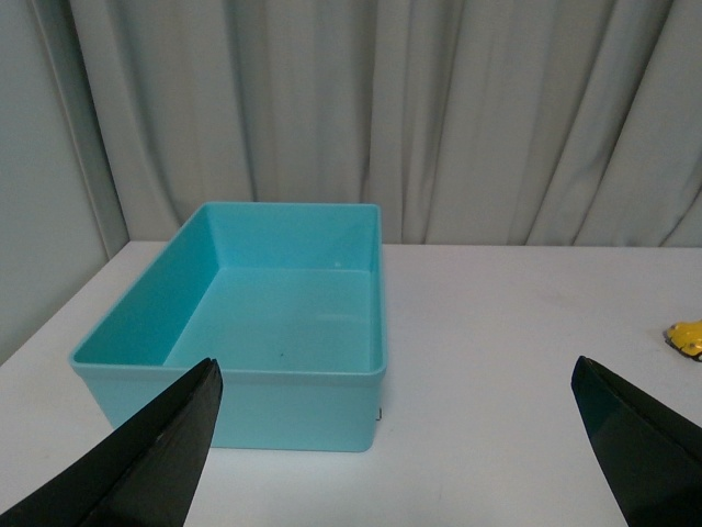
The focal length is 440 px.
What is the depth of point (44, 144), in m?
0.53
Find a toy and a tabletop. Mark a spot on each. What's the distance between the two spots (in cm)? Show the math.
Toy: at (687, 335), depth ≈ 48.6 cm
Tabletop: at (493, 362), depth ≈ 47.4 cm
Gap across the image ≈ 22.5 cm
Depth gap = 48.6 - 47.4 = 1.2 cm
Straight-line distance = sqrt(gap across the image^2 + depth gap^2) = sqrt(22.5^2 + 1.2^2) = 22.5 cm
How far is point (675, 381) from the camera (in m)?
0.46
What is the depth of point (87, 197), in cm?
60.7
